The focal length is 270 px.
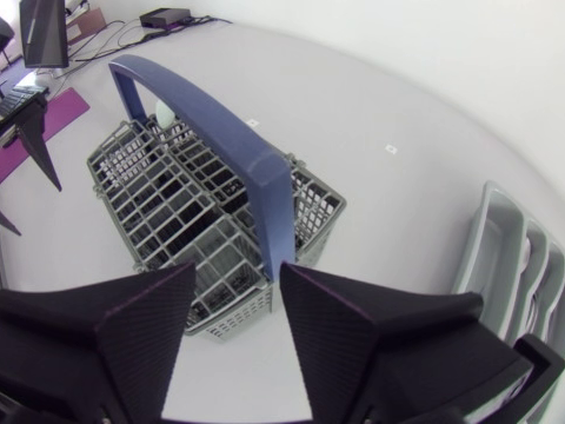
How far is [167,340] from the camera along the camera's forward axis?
0.090 meters

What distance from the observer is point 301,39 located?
2.133ft

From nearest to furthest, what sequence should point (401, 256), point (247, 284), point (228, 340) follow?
point (247, 284) < point (228, 340) < point (401, 256)

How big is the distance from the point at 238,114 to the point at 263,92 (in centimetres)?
8.5

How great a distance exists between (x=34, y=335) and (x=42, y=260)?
38.5 centimetres

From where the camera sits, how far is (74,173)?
14.53 inches

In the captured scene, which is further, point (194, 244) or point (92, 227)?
point (92, 227)

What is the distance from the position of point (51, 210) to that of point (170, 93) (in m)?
0.394

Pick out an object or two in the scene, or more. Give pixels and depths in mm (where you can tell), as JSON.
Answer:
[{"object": "organizer", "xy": [517, 277]}, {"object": "basket", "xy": [188, 206], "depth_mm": 192}]

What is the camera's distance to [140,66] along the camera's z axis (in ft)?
0.449

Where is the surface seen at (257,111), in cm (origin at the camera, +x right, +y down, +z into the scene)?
(-4.2, -17.8, 45.0)

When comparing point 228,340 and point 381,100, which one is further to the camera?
point 381,100

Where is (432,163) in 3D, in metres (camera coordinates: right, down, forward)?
(0.254, -0.076, 0.393)

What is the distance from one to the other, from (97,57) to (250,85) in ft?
2.258

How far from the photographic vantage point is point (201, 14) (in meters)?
0.808

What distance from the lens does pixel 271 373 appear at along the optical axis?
0.233 meters

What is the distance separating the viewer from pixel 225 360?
238mm

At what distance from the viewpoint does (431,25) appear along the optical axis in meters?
0.403
